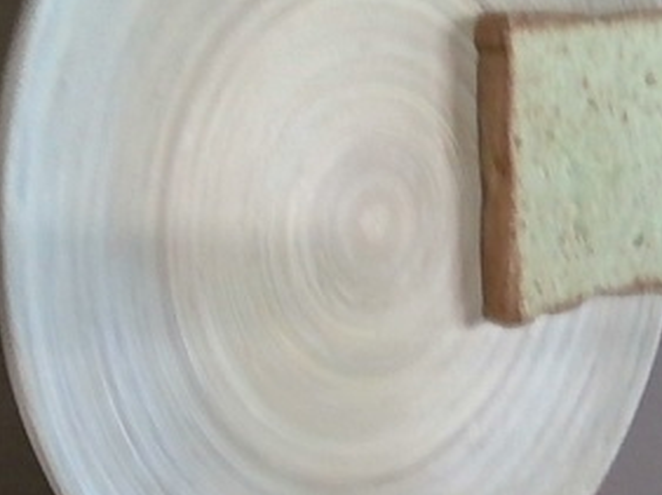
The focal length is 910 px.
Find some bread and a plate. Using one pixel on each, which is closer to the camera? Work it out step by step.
Bread: at (639, 127), depth ≈ 34.6 cm
Plate: at (289, 435), depth ≈ 31.1 cm
Comparison: 31.1 < 34.6
Answer: plate
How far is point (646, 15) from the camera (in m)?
0.336
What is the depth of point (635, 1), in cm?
35.1
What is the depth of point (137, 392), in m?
0.258
